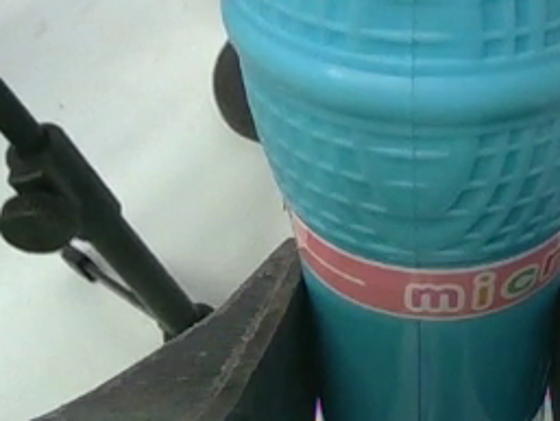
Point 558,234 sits 0.10m from the camera.
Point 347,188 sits 0.10m from the camera.
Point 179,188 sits 0.50m from the camera.
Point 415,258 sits 0.10m from the camera.
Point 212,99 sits 0.53m from the camera.
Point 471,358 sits 0.11m from the camera.
